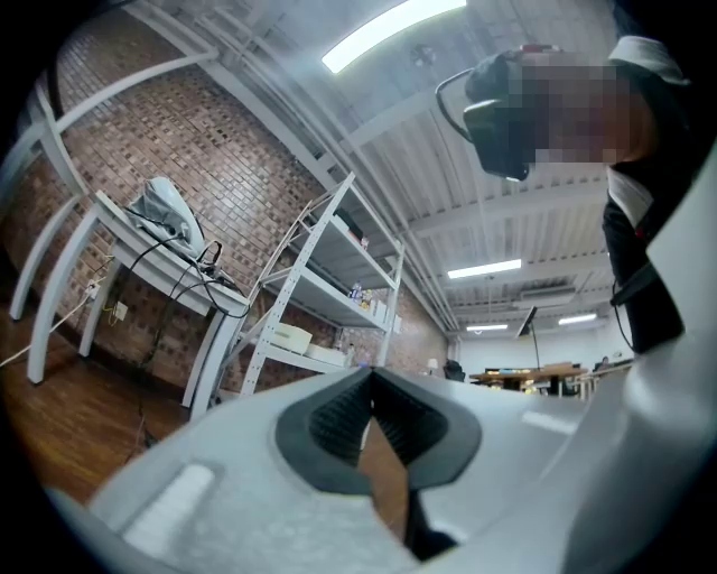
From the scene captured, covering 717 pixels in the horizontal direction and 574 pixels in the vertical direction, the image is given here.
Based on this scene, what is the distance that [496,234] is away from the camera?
2132 mm

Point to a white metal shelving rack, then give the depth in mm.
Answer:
(336, 274), 1624 mm

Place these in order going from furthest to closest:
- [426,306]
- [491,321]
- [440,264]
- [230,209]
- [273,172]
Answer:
[491,321] → [426,306] → [440,264] → [273,172] → [230,209]

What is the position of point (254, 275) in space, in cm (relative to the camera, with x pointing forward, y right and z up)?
(114.5, -79.2, 7.8)

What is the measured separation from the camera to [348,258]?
1.344m

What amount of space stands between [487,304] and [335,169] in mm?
4371

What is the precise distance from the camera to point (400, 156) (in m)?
1.735

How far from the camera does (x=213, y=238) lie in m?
0.918

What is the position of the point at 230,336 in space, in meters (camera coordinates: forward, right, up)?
(0.563, -0.522, -0.206)

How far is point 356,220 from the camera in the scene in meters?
1.514

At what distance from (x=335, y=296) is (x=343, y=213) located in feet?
1.927

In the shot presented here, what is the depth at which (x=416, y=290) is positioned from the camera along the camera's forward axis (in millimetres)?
3139

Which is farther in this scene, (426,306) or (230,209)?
(426,306)

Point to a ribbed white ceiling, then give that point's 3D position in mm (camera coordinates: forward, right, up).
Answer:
[447, 212], at (2131, 1231, 1039)

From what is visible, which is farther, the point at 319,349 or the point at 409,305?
the point at 409,305

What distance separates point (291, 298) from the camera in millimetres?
1302

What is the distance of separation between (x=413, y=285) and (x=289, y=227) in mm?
2446

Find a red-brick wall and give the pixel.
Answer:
[167,135]

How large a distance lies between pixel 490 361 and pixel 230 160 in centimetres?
619.7

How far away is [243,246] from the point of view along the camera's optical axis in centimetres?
109.1
